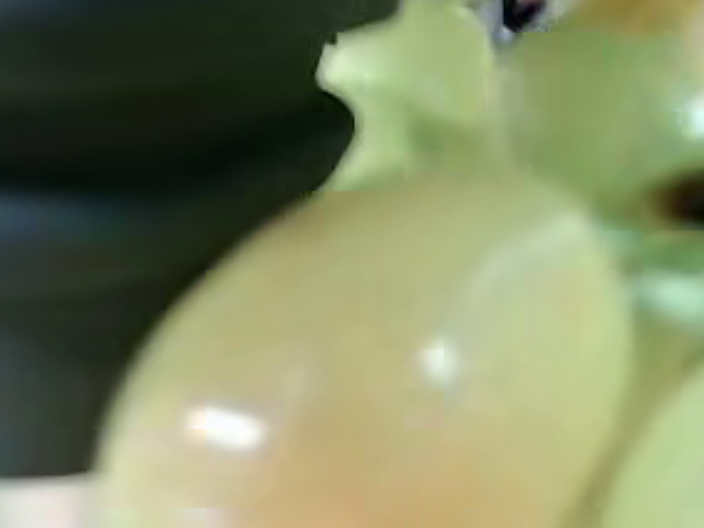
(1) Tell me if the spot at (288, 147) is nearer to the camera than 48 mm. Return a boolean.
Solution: False
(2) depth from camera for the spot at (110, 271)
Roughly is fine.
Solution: ~70 mm.
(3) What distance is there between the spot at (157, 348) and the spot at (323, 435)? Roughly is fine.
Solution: ~19 mm.
